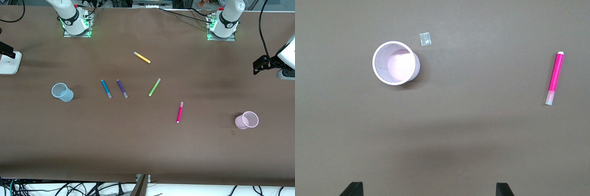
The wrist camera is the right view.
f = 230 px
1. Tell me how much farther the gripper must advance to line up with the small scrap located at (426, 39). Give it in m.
Approximately 0.391 metres.
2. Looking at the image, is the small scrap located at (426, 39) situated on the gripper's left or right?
It's left for the small scrap located at (426, 39).
